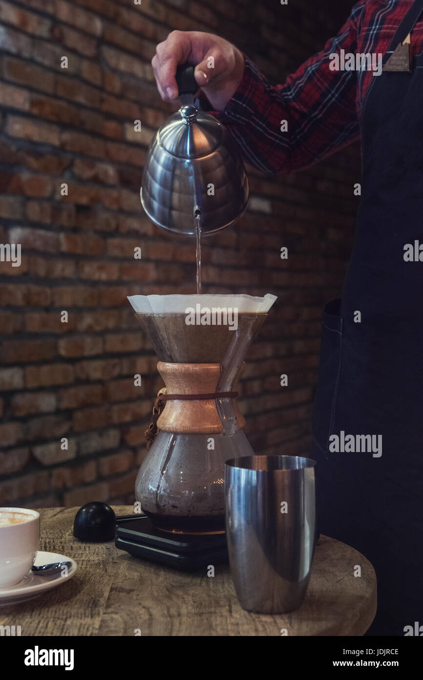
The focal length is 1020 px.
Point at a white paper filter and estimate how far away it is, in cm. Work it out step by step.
Position in the image: (202, 300)
Endpoints: (132, 304), (273, 303)
Size in the image = sqrt((273 - 132)^2 + (304 - 303)^2) = 141 px
True size: about 13.4 cm
Depth = focal length * true size / size in the image = 1020 * 13.4 / 141 = 96.9 cm
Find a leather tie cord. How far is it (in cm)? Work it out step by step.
Position in the image: (181, 397)
Endpoints: (144, 432), (236, 392)
Size in the image = sqrt((236 - 144)^2 + (432 - 392)^2) = 100 px
True size: about 10.1 cm
Depth = focal length * true size / size in the image = 1020 * 10.1 / 100 = 103.0 cm
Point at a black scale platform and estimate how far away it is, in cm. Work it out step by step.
Position in the image: (169, 545)
Endpoints: (116, 532), (227, 558)
Size in the image = sqrt((227 - 116)^2 + (558 - 532)^2) = 114 px
True size: about 10.6 cm
Depth = focal length * true size / size in the image = 1020 * 10.6 / 114 = 94.8 cm
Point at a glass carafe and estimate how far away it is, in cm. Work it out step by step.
Position in the image: (195, 419)
Endpoints: (180, 532), (209, 297)
Size in the image = sqrt((209 - 180)^2 + (532 - 297)^2) = 237 px
True size: about 22.7 cm
Depth = focal length * true size / size in the image = 1020 * 22.7 / 237 = 97.7 cm
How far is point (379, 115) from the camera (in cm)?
125.1
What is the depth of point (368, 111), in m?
1.26
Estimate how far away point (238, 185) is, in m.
1.25
